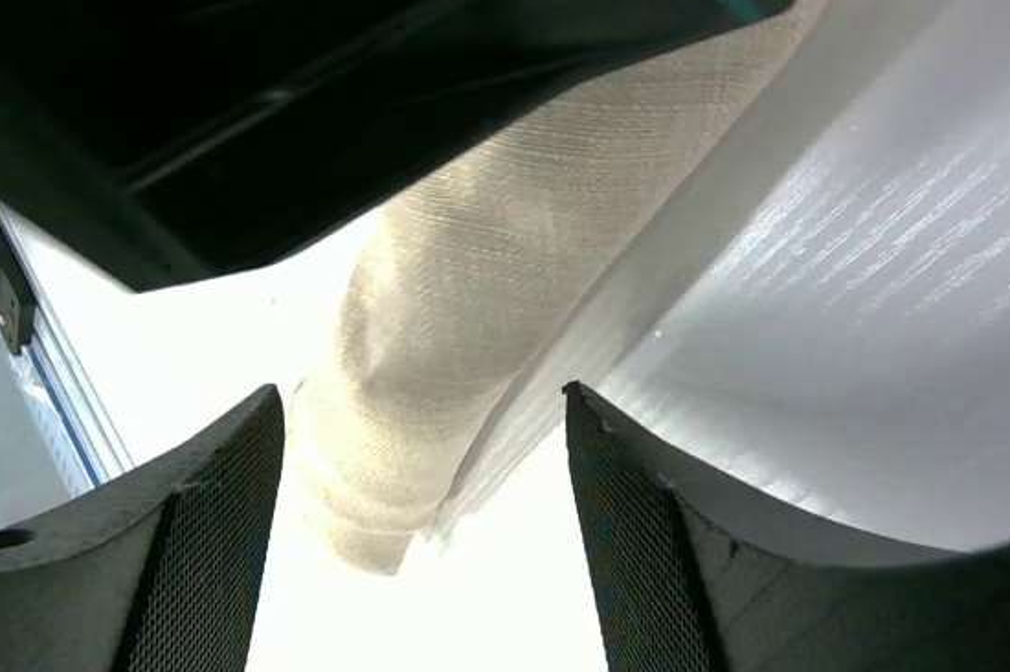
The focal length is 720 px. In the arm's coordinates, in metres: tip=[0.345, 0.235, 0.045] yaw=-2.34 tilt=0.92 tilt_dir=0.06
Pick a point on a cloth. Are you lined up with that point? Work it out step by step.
Cloth: pixel (478, 261)
Spot straight below the gripper: (446, 385)
Gap right in the image ~ 0.011 m
Gap up in the image ~ 0.030 m
Image right, in the arm's axes = (cos(yaw), sin(yaw)) = (cos(-2.34), sin(-2.34)) = (-0.696, -0.718)
Image up, in the arm's axes = (-sin(yaw), cos(yaw)) = (0.718, -0.696)
Move = gap right * image right + gap up * image up = 0.011 * (-0.696, -0.718) + 0.030 * (0.718, -0.696) = (0.014, -0.029) m
New position = tip + move = (0.345, 0.235) + (0.014, -0.029) = (0.359, 0.206) m
Distance to move = sqrt(0.014**2 + (-0.029)**2) = 0.032 m
Lined up (within 0.02 m)? 0.032 >= 0.02, so no
